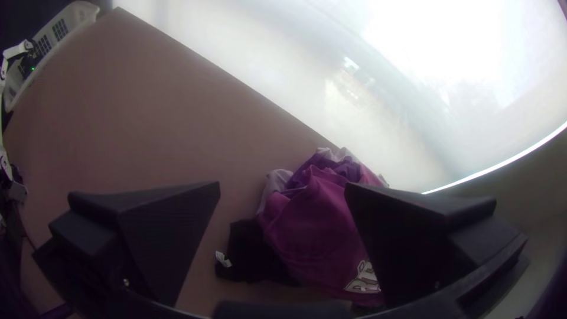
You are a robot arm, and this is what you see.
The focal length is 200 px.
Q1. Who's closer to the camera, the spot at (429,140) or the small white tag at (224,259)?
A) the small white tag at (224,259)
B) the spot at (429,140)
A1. A)

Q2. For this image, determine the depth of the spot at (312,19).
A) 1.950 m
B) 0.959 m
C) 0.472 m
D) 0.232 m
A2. C)

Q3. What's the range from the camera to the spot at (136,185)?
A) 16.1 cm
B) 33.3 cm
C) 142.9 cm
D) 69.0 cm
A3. B)

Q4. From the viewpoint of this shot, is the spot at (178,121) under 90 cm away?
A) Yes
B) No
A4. A)

